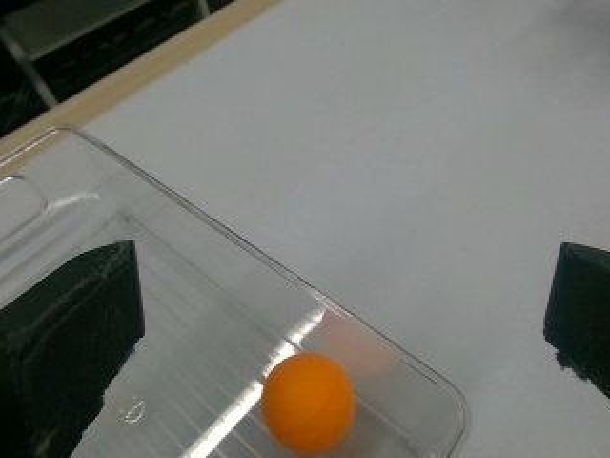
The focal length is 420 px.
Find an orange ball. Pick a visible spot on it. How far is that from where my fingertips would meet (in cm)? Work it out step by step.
Where the fingertips would meet: at (342, 256), depth ≈ 11.4 cm
Orange ball: at (307, 394), depth ≈ 16.7 cm
Ahead = object depth − fingertip depth = 16.7 − 11.4 = 5.3 cm
Right of the fingertips ≈ -0.9 cm
Down from the fingertips ≈ 5.9 cm
Distance = √(ahead² + right² + down²) = √(5.3² + (-0.9)² + 5.9²) = 8.0 cm
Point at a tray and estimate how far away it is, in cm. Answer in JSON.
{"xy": [61, 199], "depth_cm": 29.9}
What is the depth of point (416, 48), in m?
0.39
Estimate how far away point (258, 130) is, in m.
0.34
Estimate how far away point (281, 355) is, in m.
0.22
